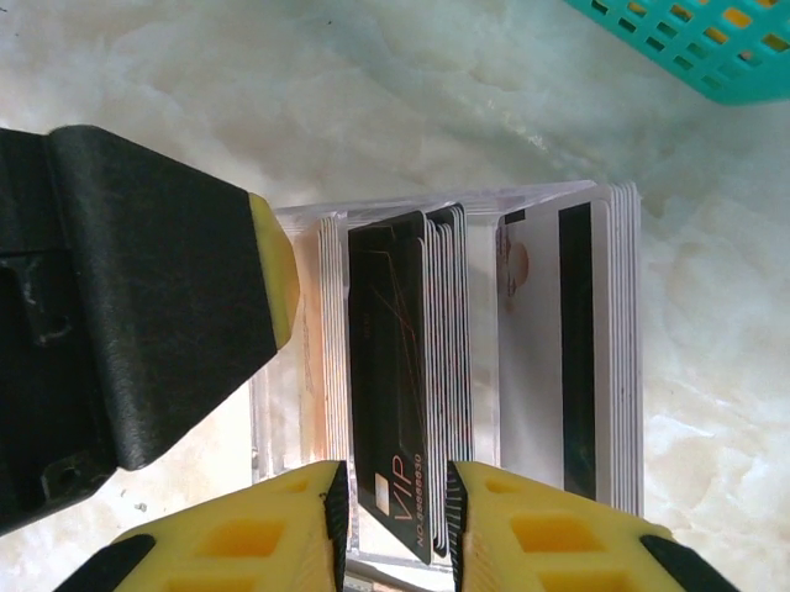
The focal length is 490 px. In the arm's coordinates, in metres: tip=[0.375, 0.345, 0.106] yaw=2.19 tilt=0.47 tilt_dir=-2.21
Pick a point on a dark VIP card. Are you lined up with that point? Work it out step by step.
Dark VIP card: pixel (385, 249)
Spot straight below the gripper: (414, 443)
Offset right in the image ≈ -0.007 m
Offset up in the image ≈ 0.048 m
Image right, in the arm's axes = (cos(yaw), sin(yaw)) = (cos(2.19), sin(2.19)) = (-0.580, 0.814)
Image up, in the arm's axes = (-sin(yaw), cos(yaw)) = (-0.814, -0.580)
Move = offset right × image right + offset up × image up = -0.007 × (-0.580, 0.814) + 0.048 × (-0.814, -0.580) = (-0.035, -0.034) m
Target = tip + move = (0.375, 0.345) + (-0.035, -0.034) = (0.340, 0.311) m
Length of the move = √((-0.035)² + (-0.034)²) = 0.049 m
Lined up (within 0.02 m)? 0.049 ≥ 0.02, so no
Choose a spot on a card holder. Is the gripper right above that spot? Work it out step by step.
Card holder: pixel (303, 426)
Spot straight below the gripper: (414, 443)
Offset right in the image ≈ -0.053 m
Offset up in the image ≈ -0.015 m (measured in the arm's xy plane; from this camera angle, the point appears above the landing spot)
Image right, in the arm's axes = (cos(yaw), sin(yaw)) = (cos(2.19), sin(2.19)) = (-0.580, 0.814)
Image up, in the arm's axes = (-sin(yaw), cos(yaw)) = (-0.814, -0.580)
Move = offset right × image right + offset up × image up = -0.053 × (-0.580, 0.814) + (-0.015) × (-0.814, -0.580) = (0.043, -0.034) m
Target = tip + move = (0.375, 0.345) + (0.043, -0.034) = (0.418, 0.311) m
Length of the move = √(0.043² + (-0.034)²) = 0.055 m
Lined up (within 0.02 m)? 0.055 ≥ 0.02, so no
